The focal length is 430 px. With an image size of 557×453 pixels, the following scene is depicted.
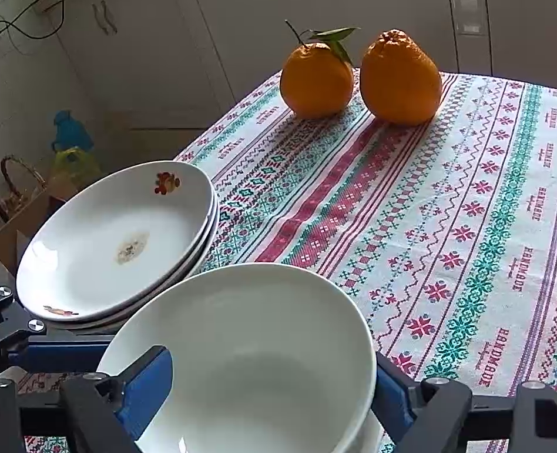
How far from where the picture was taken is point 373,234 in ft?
1.05

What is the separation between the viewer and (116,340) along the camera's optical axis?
0.16 meters

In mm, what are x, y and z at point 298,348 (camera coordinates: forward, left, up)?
(159, -8, -45)

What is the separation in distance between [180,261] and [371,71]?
254mm

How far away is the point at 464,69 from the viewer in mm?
973

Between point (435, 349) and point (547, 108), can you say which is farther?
point (547, 108)

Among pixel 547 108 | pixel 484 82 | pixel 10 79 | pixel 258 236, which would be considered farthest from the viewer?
pixel 10 79

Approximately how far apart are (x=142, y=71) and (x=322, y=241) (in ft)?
4.92

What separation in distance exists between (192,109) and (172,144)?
0.25 m

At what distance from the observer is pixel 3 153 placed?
154.5cm

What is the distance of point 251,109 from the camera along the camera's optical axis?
525 millimetres

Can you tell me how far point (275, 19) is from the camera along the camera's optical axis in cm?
115.0

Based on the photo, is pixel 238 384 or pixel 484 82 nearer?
pixel 238 384

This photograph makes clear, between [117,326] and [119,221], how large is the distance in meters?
0.14

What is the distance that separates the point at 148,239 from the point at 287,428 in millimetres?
246

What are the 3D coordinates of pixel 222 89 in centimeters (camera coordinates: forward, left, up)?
(144.4, 18.7, 47.2)

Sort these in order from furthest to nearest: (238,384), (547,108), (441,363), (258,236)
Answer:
1. (547,108)
2. (258,236)
3. (441,363)
4. (238,384)

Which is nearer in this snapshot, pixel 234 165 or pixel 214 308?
pixel 214 308

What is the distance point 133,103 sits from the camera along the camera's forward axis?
1.74 meters

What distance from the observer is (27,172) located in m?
1.53

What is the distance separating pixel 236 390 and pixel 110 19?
5.422 ft

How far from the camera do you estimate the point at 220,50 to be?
132.6 centimetres

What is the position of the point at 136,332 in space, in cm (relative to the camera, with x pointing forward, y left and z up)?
(16.1, 5.5, -4.1)
